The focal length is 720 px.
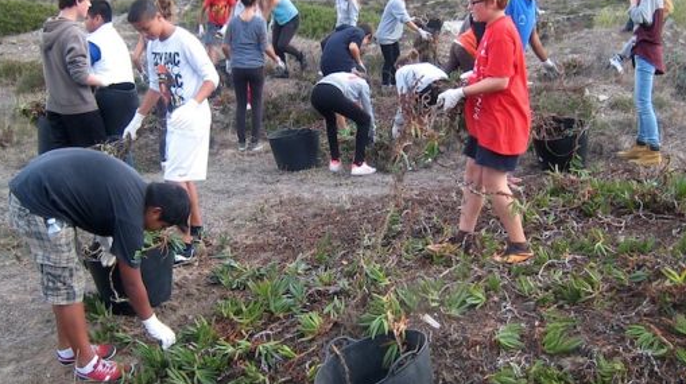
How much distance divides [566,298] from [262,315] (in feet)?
5.41

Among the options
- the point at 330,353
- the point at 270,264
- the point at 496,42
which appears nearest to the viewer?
the point at 330,353

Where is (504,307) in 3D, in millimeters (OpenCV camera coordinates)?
(851, 609, 3785)

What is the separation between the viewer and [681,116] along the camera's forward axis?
24.7 feet

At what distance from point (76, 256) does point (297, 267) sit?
1441 mm

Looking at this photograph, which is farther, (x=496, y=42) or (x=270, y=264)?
(x=270, y=264)

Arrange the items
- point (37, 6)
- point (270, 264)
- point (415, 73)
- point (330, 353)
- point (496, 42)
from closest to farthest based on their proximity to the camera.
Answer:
point (330, 353) → point (496, 42) → point (270, 264) → point (415, 73) → point (37, 6)

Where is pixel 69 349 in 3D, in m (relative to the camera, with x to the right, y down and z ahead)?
(-1.46, 0.84, 3.83)

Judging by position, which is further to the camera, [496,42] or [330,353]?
[496,42]

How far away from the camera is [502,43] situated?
379 centimetres

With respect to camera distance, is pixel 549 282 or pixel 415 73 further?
pixel 415 73

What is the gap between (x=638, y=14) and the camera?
5.63 meters

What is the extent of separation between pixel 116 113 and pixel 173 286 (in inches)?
65.8

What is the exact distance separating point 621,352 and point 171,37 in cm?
338

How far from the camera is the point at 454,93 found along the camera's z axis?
396cm

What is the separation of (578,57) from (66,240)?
8.53 metres

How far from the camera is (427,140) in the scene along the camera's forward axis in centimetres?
508

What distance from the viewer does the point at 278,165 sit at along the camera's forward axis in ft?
23.2

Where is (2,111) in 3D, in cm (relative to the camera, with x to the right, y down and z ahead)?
(-459, -109, 960)

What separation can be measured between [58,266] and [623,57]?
493 cm

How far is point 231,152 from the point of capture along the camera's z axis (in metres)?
7.85

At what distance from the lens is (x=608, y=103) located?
806cm

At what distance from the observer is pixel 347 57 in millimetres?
6470
